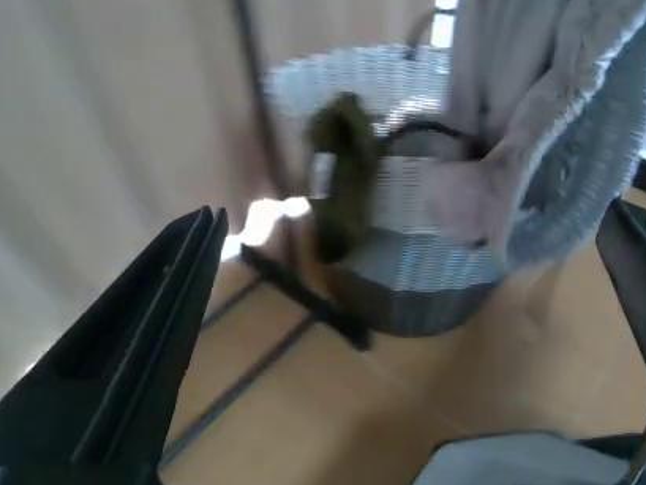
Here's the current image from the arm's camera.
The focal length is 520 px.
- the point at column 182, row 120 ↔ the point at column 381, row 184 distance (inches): 17
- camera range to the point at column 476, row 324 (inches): 42
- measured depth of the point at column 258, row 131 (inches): 43
